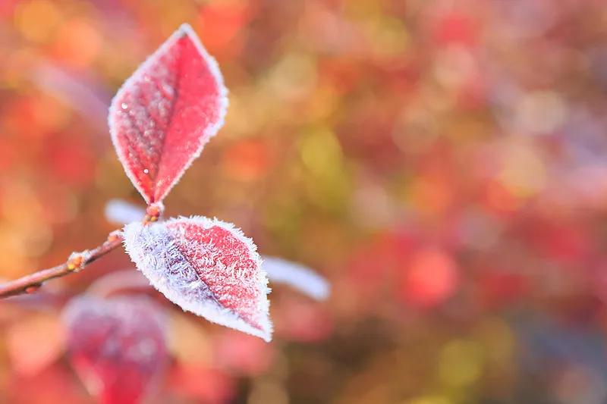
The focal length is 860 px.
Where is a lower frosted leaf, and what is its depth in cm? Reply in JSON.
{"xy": [203, 270], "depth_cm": 14.7}
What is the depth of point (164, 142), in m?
0.163
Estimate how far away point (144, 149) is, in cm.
16.1
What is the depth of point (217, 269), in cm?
14.7
